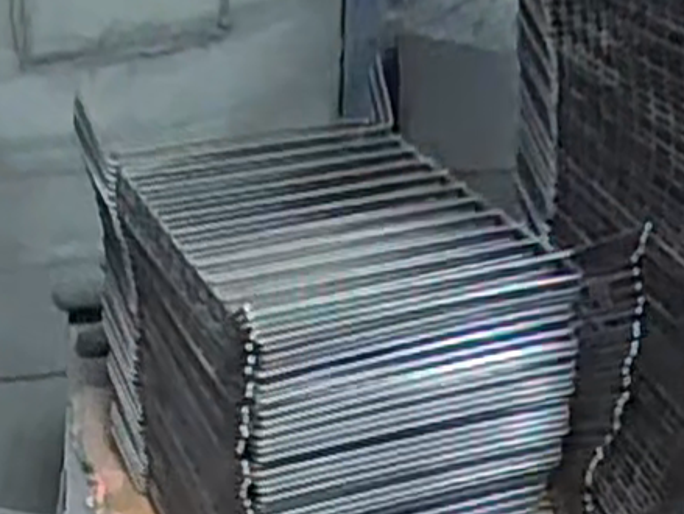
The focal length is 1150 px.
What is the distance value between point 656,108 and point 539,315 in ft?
0.54

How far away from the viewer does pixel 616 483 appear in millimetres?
750

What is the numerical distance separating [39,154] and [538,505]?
39.55 inches

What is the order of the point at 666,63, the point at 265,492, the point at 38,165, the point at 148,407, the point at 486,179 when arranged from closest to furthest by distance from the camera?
the point at 265,492 < the point at 666,63 < the point at 148,407 < the point at 38,165 < the point at 486,179

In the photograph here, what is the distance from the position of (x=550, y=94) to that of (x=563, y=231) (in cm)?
10.1

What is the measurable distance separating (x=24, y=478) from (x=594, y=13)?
4.147ft

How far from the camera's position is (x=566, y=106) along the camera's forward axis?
31.88 inches

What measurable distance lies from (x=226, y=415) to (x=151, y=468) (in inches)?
8.55

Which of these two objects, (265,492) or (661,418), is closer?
(265,492)

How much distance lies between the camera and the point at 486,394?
609 mm

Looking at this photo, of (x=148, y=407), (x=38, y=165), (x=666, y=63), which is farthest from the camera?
(x=38, y=165)

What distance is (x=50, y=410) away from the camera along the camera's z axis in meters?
1.73

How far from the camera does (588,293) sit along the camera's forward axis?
621 mm

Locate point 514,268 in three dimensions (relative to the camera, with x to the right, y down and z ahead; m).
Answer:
(0.092, 0.007, 0.623)

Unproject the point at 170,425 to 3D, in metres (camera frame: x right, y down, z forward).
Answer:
(-0.108, 0.107, 0.719)

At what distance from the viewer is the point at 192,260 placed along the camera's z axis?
620 millimetres

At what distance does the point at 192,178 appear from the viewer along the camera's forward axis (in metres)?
0.70

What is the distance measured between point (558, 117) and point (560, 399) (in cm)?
27.6

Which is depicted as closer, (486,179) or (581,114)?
(581,114)

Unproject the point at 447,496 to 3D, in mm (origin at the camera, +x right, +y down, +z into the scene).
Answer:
(59, 133, 641)

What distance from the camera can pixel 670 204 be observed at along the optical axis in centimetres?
68.6

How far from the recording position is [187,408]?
67.2 cm
